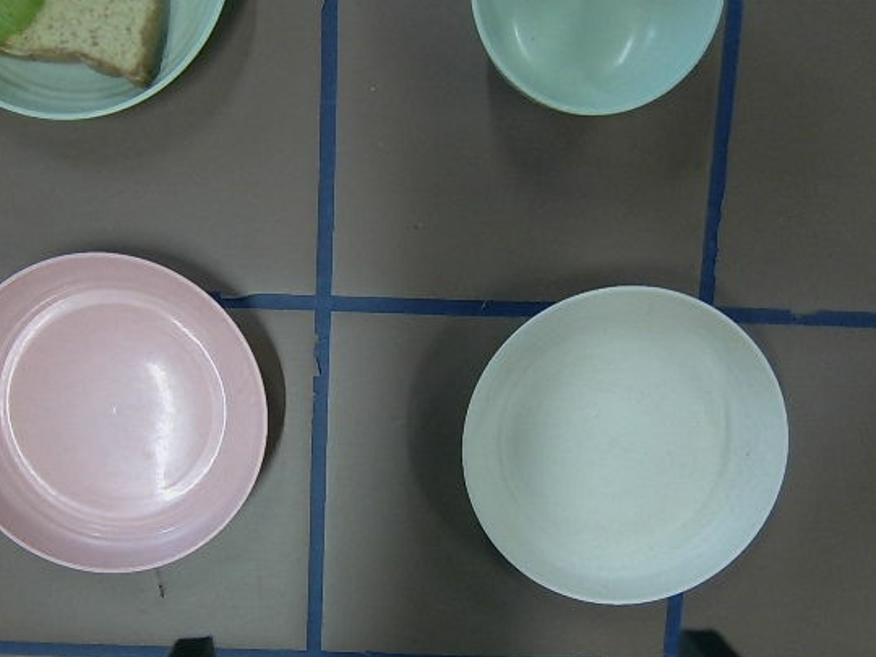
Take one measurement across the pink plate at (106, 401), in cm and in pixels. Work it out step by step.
Real size ≈ 20.8 cm
Edge pixels: (104, 253), (104, 571)
Apparent size = 571 − 253 = 318 px
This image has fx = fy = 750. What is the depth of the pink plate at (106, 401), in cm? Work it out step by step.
Distance = focal length × real size ÷ apparent size = 750 × 20.8 ÷ 318 = 49.1 cm
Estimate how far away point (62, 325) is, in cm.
48.4
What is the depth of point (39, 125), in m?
0.467
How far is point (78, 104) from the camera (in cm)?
44.9
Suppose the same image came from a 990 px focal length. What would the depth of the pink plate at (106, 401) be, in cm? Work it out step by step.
Distance = focal length × real size ÷ apparent size = 990 × 20.8 ÷ 318 = 64.8 cm
